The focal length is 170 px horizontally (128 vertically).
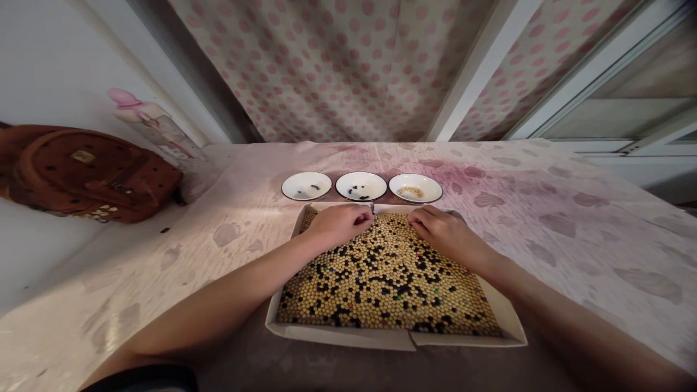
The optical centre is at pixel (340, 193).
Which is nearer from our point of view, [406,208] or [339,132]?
[406,208]

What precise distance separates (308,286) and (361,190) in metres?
0.263

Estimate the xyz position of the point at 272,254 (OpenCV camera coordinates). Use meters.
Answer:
(-0.093, 0.111, 0.233)

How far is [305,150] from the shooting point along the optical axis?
0.554m

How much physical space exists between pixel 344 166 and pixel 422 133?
442 mm

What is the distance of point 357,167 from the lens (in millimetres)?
481

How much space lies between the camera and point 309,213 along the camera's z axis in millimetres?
361

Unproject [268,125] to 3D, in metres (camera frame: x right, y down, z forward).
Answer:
(-0.290, -0.364, 0.686)

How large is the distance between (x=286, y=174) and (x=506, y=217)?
52.1 cm

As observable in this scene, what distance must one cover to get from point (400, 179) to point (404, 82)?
421 mm

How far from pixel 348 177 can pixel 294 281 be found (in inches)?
11.83

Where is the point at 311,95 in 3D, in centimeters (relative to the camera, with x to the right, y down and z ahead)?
(-9.7, -42.8, 55.7)

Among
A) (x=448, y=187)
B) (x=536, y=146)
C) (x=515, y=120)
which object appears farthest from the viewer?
(x=515, y=120)

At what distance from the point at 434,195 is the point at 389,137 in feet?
1.609

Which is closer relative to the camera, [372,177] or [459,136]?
[372,177]

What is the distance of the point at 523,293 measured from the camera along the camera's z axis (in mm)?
195

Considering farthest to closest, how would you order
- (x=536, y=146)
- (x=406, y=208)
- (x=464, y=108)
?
(x=536, y=146), (x=464, y=108), (x=406, y=208)

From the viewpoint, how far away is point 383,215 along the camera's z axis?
348mm

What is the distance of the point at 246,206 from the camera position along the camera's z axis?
0.382 meters

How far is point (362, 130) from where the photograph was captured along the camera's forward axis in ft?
2.150

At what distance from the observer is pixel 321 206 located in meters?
0.353

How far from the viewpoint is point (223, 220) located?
0.361 m

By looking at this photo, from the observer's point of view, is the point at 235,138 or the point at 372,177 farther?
the point at 235,138
